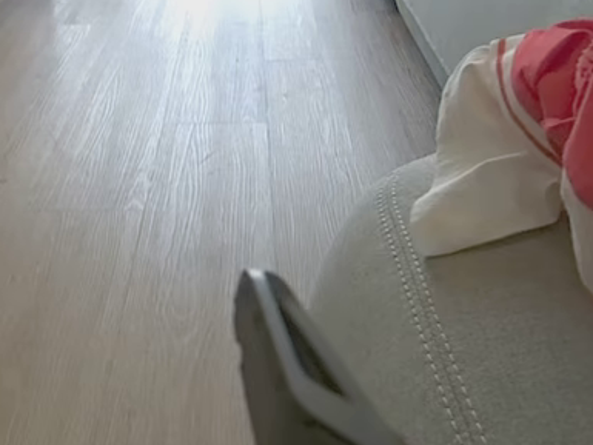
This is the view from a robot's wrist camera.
Can you tell me whether the point at <241, 63> or the point at <455, 147> is closer to the camera?
the point at <455, 147>
Can you tell me whether the point at <428, 410> or the point at <308, 63> is closer to the camera?
the point at <428, 410>
Can you tell me whether the point at <405, 180> or the point at <413, 88> is closer to the camera?
the point at <405, 180>
The point at <162, 200>: less than 50 centimetres from camera? Answer yes or no.
no
How far is the point at <405, 180> to the point at <428, 410>? Roughly is fine. Don't use digits.
eighteen centimetres
